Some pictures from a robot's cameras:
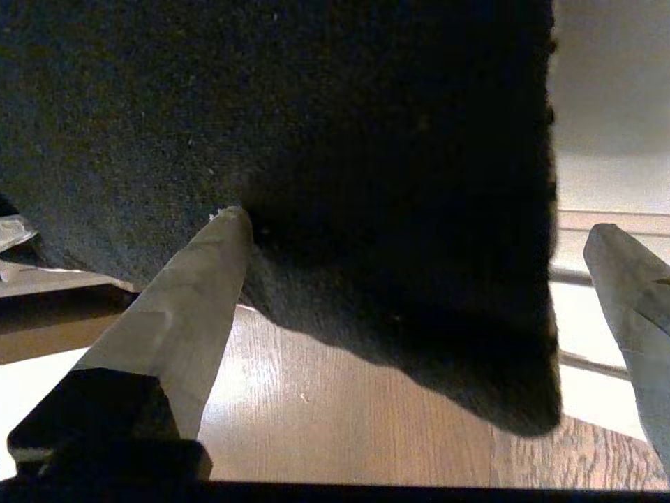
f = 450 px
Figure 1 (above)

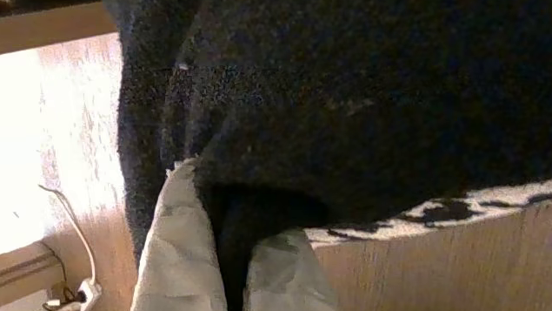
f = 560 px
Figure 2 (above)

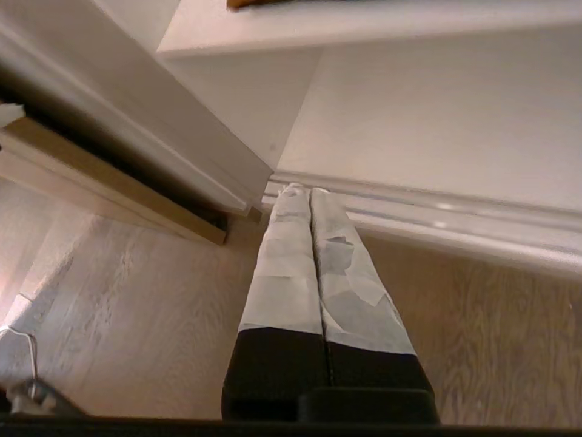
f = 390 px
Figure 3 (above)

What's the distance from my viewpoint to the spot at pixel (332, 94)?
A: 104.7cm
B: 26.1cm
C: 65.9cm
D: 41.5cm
A
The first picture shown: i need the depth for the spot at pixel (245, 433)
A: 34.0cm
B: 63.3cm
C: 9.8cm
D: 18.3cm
B
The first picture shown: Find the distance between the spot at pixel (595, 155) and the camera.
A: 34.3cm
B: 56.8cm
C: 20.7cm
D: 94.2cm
C
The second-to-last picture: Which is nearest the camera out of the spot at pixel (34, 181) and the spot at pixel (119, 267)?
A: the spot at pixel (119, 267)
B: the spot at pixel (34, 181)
A
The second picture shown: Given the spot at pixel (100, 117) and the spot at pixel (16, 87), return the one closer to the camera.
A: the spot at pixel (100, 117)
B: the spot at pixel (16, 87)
A
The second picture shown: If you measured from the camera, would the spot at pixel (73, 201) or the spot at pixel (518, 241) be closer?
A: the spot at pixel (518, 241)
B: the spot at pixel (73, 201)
A
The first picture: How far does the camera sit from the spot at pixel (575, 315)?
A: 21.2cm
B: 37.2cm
A
